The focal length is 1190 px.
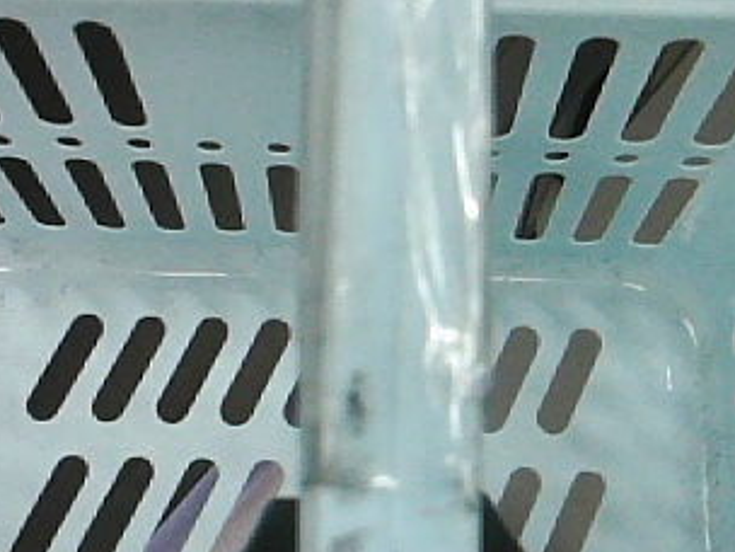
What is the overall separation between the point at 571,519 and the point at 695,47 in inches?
5.54

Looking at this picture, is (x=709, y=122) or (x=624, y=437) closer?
(x=709, y=122)

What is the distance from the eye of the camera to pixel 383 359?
3.58 inches

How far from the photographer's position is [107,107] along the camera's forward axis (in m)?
0.278

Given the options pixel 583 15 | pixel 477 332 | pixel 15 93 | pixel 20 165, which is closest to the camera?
pixel 477 332

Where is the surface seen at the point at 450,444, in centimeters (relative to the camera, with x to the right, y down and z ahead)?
(0.6, 1.3, 9.1)

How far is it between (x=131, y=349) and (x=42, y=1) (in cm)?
13.0

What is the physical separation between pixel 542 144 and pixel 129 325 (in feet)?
0.425

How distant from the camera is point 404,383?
0.091 metres

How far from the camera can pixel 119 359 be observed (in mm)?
335

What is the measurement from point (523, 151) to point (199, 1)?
94mm

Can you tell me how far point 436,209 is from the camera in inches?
3.64

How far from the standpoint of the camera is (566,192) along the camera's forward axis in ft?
1.009

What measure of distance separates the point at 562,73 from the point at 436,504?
0.172 meters

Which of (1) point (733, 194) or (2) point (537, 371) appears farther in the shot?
(2) point (537, 371)

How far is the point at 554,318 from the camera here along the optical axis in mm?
342

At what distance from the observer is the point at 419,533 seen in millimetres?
88

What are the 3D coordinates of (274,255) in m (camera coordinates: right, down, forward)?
(-0.027, -0.006, 0.345)

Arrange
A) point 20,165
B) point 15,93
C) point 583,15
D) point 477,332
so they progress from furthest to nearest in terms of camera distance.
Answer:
1. point 20,165
2. point 15,93
3. point 583,15
4. point 477,332

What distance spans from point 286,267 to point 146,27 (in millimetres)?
121

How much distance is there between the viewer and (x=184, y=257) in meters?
0.341

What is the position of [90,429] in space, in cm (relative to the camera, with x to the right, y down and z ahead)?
(-7.6, 4.2, 32.9)
